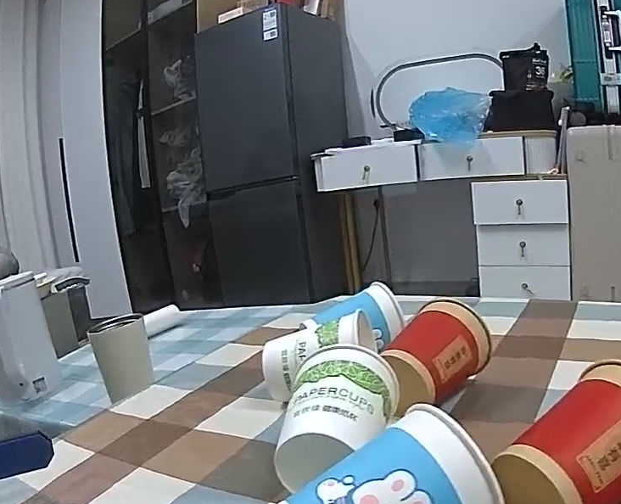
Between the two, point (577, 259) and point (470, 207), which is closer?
point (577, 259)

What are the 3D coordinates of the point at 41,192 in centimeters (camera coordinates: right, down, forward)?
(-240.0, -64.5, 418.2)

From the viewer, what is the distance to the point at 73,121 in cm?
394.8

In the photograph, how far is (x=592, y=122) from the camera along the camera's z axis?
186.5 centimetres

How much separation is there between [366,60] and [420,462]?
117.53 inches

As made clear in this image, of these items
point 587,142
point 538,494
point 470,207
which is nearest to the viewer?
point 538,494

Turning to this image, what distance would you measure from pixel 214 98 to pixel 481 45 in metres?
1.416

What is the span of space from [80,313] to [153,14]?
230.0 centimetres

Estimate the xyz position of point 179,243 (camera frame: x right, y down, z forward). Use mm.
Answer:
(-860, -80, 3349)

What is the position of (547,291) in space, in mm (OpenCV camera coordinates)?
(944, 138, 1934)

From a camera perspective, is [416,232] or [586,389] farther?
[416,232]

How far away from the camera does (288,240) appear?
8.286ft

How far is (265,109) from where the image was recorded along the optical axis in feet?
8.235

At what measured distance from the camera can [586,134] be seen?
179.5 cm

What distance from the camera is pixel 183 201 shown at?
128.01 inches

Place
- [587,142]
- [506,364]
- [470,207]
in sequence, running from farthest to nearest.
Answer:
1. [470,207]
2. [587,142]
3. [506,364]

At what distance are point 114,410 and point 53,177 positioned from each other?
4312 millimetres

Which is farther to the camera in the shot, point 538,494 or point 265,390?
point 265,390

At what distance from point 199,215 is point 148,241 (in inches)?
23.95

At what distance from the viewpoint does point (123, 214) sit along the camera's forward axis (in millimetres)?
3681

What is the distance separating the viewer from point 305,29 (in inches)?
102.52

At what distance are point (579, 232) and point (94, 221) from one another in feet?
11.372

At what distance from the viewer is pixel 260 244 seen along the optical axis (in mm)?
2633
